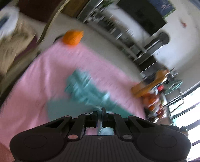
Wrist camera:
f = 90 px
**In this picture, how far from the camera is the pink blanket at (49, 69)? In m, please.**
0.319 m

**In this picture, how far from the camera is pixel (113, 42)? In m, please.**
2.210 m

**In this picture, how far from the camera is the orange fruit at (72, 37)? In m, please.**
0.409 m

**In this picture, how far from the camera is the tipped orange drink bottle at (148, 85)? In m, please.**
0.544 m

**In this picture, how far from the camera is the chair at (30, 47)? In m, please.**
0.268 m

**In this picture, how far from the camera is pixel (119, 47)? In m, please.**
2.258 m

